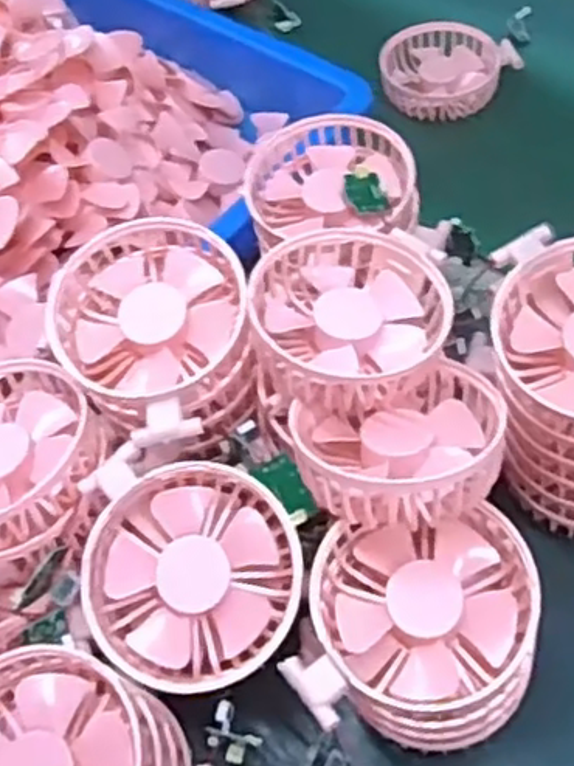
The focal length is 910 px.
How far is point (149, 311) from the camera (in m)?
0.409
